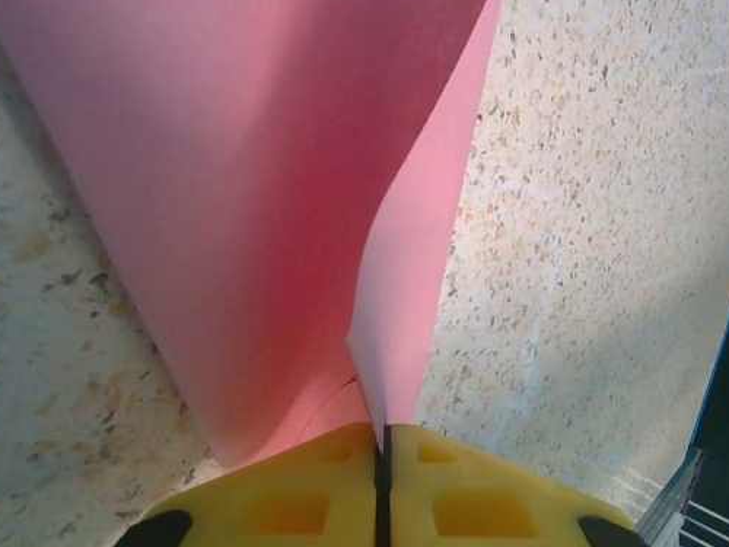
For a student exercise: find the displacement, in the gripper frame, from the fingertips to the pink paper sheet at (251, 69). No need to be exact. Say it as you would aloud. Two centimetres to the left, six centimetres up, two centimetres forward
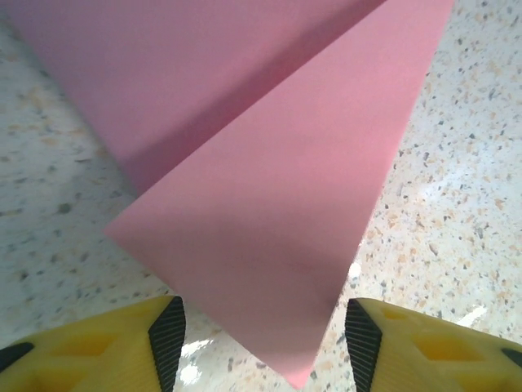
For a student exercise: find the displacement, in the gripper frame, from the fingertips to the paper at (250, 229). No need to be exact. Say it as you would aloud. Zero centimetres to the left, two centimetres up, one centimetre forward
